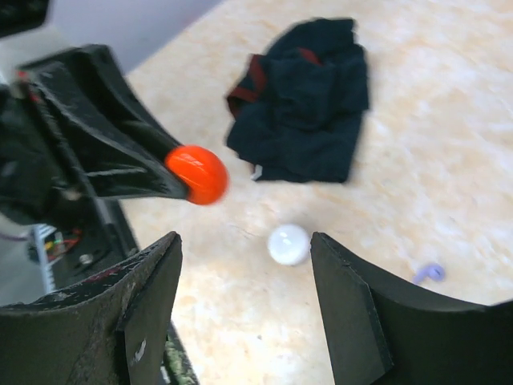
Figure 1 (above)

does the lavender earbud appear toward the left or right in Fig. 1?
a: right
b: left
a
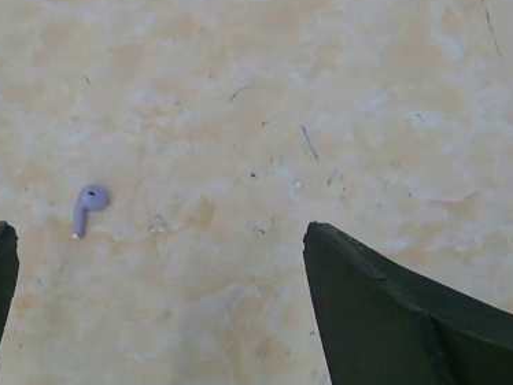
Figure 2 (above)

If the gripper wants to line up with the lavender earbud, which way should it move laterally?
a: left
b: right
a
